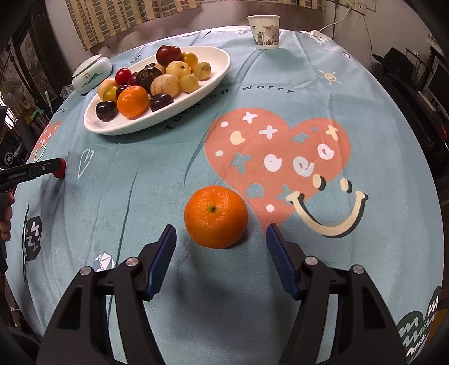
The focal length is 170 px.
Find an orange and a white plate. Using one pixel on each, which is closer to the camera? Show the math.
Orange: at (215, 213), depth ≈ 10.5 cm
White plate: at (219, 58), depth ≈ 22.8 cm
Comparison: 10.5 < 22.8
Closer to the camera: orange
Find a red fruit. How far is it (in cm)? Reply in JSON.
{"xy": [122, 76], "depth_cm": 21.5}
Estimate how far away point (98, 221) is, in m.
0.148
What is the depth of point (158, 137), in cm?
18.6
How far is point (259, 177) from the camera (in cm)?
14.6
